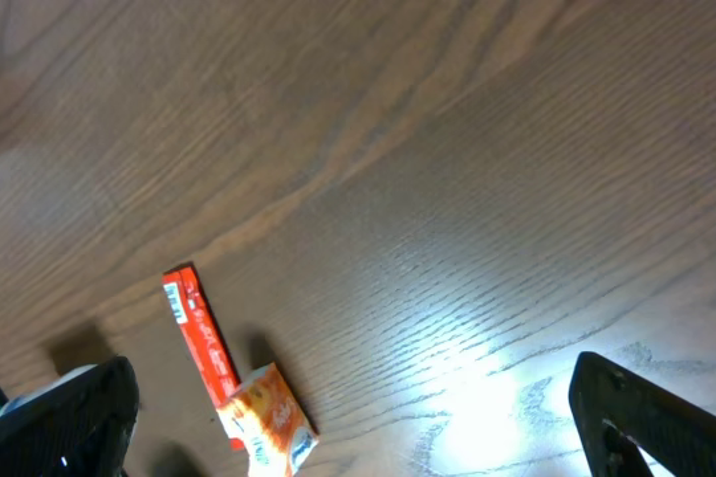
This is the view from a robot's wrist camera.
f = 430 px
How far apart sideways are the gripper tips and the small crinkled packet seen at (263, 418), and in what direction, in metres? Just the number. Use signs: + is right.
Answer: -0.058
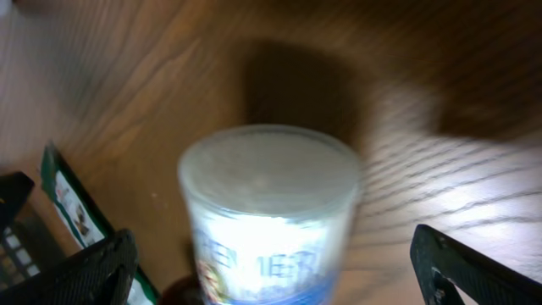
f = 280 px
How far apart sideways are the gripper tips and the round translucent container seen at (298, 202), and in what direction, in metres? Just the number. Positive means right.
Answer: 0.011
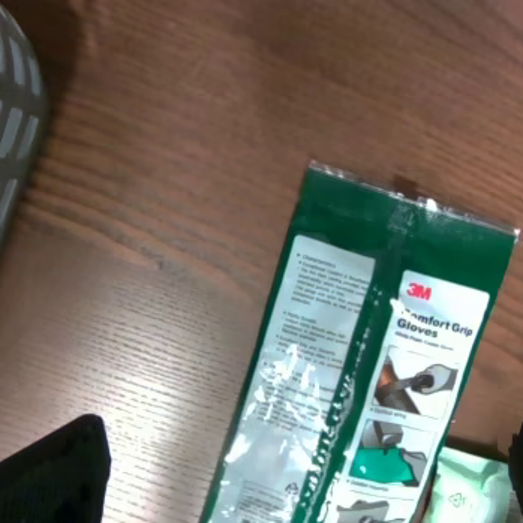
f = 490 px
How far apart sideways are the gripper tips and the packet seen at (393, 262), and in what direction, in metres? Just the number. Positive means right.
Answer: 0.051
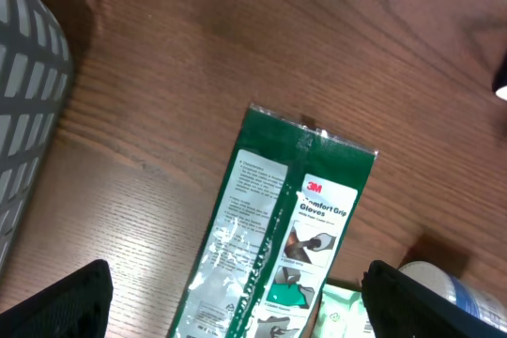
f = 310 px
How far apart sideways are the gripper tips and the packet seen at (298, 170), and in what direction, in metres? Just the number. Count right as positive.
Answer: 0.060
